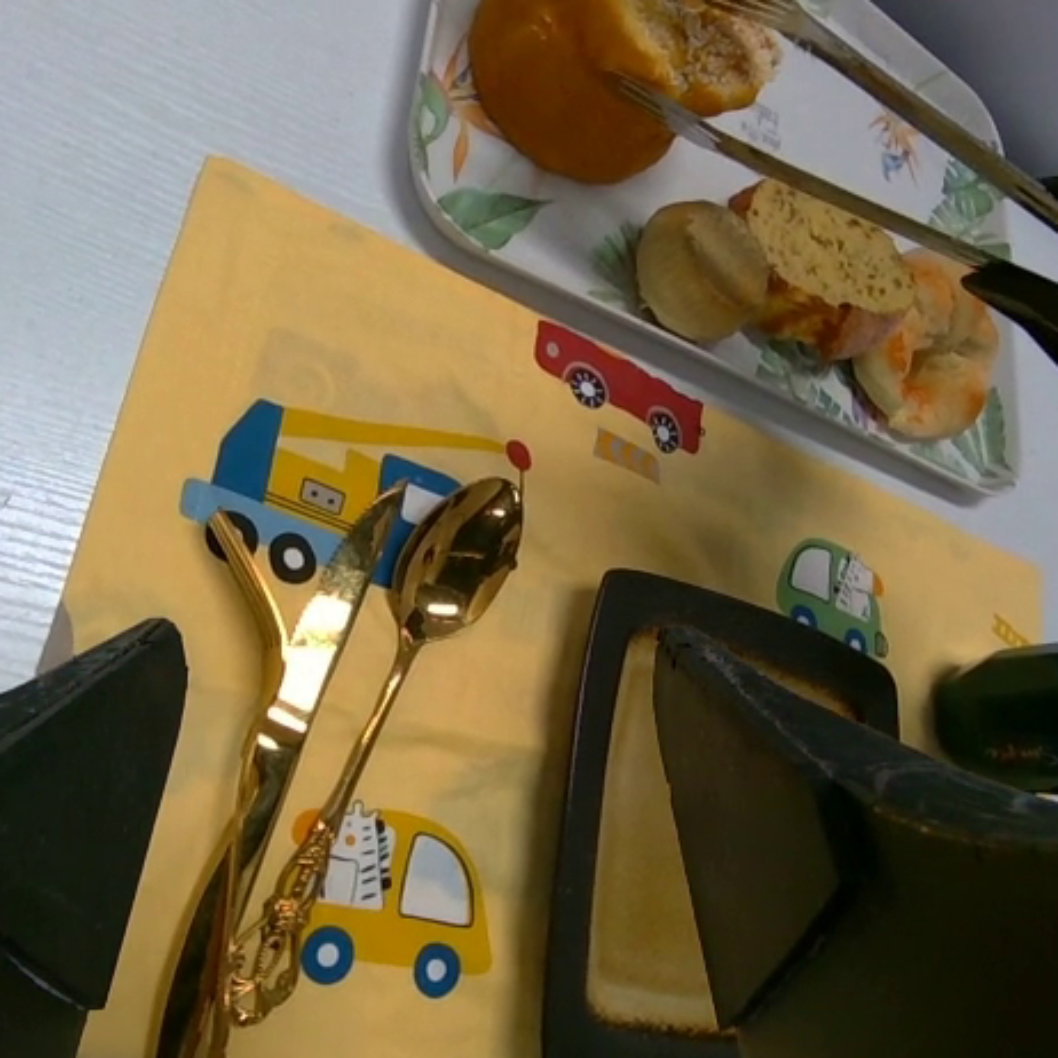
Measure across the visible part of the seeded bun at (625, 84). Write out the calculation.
Physical size ≈ 12.6 cm
Edge pixels: (475, 84), (766, 84)
Size in the image = 766 - 475 = 291 px
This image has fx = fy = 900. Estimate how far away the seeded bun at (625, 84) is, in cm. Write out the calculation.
Depth = focal length × physical size / size in the image = 900 × 12.6 / 291 = 39.0 cm
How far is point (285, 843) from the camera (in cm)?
30.2
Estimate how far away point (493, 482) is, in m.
0.342
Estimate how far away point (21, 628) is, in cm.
27.4
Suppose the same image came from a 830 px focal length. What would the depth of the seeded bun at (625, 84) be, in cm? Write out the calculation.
Depth = focal length × physical size / size in the image = 830 × 12.6 / 291 = 35.9 cm
